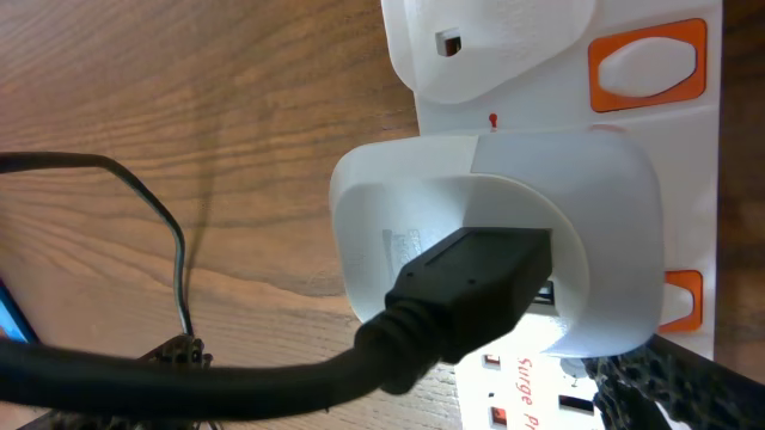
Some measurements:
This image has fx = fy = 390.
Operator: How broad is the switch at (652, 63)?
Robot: 1.2 centimeters.
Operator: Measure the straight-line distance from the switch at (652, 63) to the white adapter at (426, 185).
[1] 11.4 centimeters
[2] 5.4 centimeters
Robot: [2] 5.4 centimeters
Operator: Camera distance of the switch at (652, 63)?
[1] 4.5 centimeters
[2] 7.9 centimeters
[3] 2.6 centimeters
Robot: [2] 7.9 centimeters
